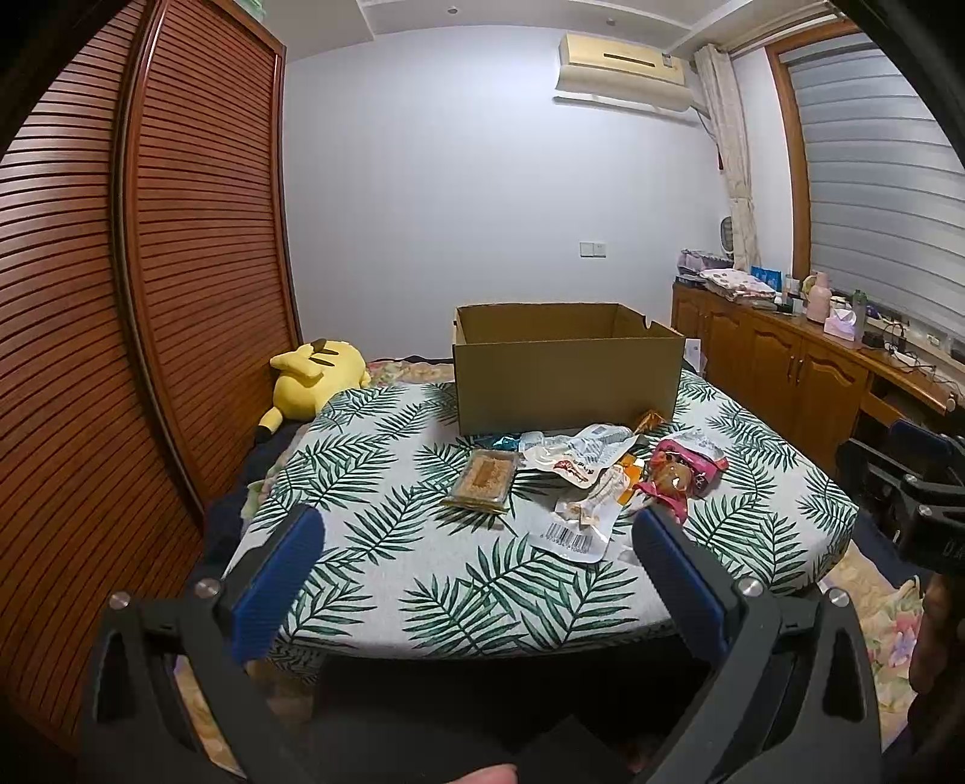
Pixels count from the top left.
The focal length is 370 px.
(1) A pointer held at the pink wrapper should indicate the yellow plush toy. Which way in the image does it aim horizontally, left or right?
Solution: Left
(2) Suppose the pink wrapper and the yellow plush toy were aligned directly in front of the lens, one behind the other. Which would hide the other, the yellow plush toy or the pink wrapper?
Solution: The pink wrapper
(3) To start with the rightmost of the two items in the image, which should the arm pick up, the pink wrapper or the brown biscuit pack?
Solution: The pink wrapper
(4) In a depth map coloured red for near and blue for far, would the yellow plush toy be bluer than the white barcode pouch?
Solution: Yes
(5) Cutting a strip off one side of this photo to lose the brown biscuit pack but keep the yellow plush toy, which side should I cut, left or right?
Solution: Right
